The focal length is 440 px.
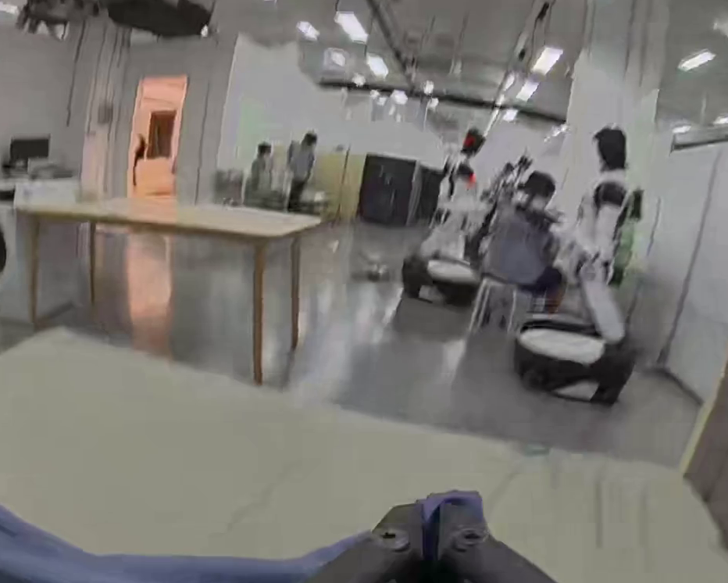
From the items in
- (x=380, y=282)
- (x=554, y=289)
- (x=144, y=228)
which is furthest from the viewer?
(x=380, y=282)

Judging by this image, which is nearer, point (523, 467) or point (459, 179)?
point (523, 467)

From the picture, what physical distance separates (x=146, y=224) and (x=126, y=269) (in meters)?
2.335

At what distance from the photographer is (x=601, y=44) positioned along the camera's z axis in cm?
462.1

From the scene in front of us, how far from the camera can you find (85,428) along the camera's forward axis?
849mm

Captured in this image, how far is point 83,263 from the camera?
2803 mm

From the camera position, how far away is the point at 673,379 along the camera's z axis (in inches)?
102.62

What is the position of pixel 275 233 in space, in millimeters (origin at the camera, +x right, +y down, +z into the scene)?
(-384, -251, 1892)

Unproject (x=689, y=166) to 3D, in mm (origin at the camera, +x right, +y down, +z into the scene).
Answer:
(2494, -1047, 2752)

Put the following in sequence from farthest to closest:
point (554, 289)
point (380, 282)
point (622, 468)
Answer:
point (380, 282) > point (554, 289) > point (622, 468)

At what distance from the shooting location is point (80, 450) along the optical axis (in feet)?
2.550

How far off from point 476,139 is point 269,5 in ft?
17.362

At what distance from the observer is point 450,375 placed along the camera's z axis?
8.114 ft

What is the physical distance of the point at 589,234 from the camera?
211.1cm

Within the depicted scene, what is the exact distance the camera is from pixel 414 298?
395.0 centimetres

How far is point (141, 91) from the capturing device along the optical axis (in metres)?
6.801

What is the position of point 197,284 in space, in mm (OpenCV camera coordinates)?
(-1452, -71, 3715)

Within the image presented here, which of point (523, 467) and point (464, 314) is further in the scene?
point (464, 314)

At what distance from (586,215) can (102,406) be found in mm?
2360

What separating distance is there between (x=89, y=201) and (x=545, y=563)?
2754 millimetres

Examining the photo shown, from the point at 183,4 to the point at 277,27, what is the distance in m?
1.780

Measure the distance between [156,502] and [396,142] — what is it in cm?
738.7

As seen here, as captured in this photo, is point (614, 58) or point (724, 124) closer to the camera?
point (614, 58)
